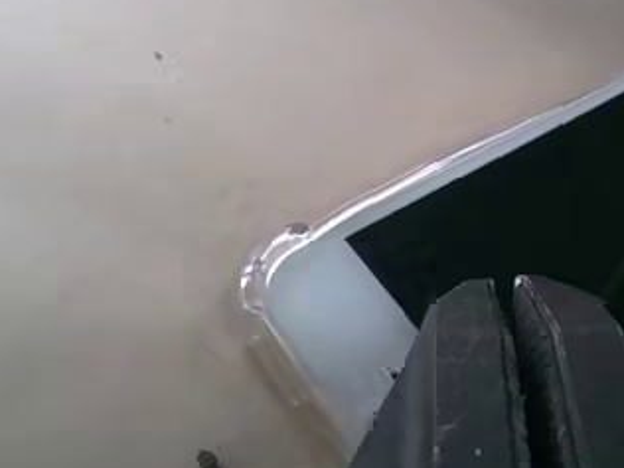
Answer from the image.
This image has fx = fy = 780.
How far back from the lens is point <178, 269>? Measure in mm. about 114 mm
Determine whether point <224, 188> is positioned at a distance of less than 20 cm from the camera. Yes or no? yes
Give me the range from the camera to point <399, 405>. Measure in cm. about 7.5 cm
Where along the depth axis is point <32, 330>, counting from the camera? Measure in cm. about 10.7 cm
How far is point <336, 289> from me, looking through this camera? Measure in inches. about 4.4 in
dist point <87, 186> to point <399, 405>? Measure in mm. about 66 mm
